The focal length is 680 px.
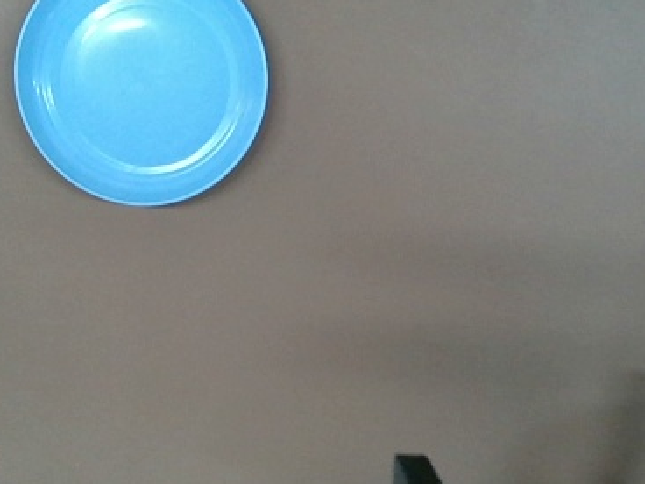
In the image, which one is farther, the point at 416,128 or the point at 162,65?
the point at 416,128

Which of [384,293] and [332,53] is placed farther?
[384,293]

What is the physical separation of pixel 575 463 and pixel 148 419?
0.402 m

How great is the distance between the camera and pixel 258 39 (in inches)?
20.46

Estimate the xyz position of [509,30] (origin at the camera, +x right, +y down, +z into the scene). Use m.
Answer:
(0.150, -0.172, 0.564)

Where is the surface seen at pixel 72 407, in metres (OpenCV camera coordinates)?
(-0.228, 0.152, 0.601)

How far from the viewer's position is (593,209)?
610mm

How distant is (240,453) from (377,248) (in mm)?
229

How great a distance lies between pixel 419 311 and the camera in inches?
24.20

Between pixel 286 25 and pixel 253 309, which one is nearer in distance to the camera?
pixel 286 25

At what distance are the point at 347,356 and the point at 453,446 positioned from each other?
0.443ft

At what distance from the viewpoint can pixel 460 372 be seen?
633 millimetres

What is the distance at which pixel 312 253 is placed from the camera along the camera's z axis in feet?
1.938

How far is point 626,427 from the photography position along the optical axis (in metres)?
0.665

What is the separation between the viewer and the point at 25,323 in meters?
0.577

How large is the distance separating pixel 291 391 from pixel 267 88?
0.271 meters

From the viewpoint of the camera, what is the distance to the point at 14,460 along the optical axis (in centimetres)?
60.8

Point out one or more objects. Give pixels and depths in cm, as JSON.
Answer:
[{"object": "blue plate", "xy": [139, 74], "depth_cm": 53.2}]
